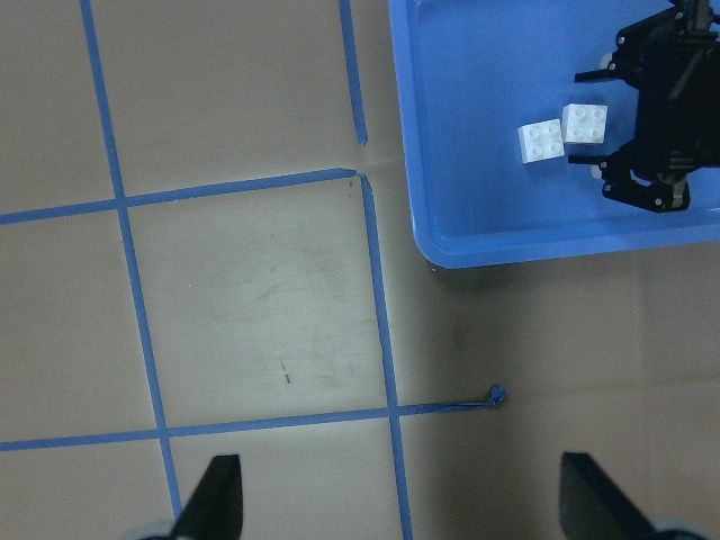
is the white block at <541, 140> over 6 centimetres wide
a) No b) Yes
a
